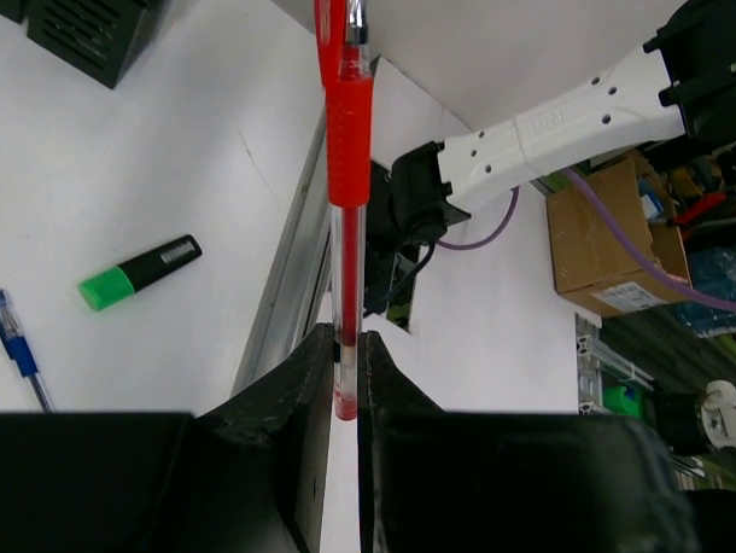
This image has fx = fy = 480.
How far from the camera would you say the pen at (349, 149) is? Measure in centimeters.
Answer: Estimated at 10.8 cm.
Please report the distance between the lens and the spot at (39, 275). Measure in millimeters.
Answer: 358 mm.
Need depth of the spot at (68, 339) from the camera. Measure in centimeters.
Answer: 35.7 cm.
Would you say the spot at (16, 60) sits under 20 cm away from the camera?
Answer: No
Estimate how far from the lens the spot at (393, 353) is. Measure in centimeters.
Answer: Maybe 55.3 cm.
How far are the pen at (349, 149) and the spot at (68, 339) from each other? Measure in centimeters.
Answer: Roughly 34.5 cm in a straight line.
